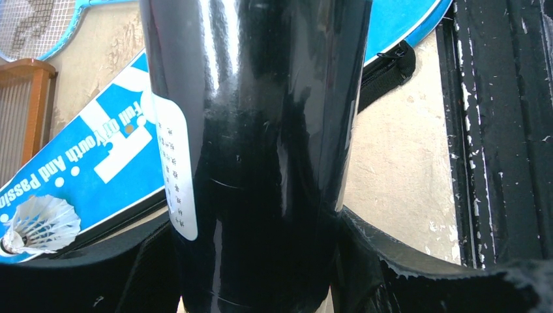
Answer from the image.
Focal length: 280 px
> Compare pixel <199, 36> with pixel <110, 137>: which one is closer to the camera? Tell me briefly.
It's pixel <199, 36>.
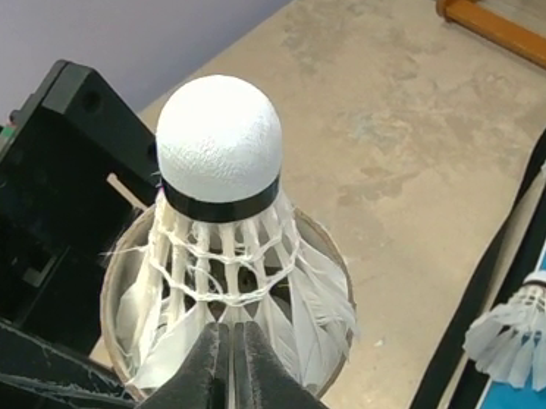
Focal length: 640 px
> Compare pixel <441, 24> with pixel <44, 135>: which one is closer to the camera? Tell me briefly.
It's pixel <44, 135>.
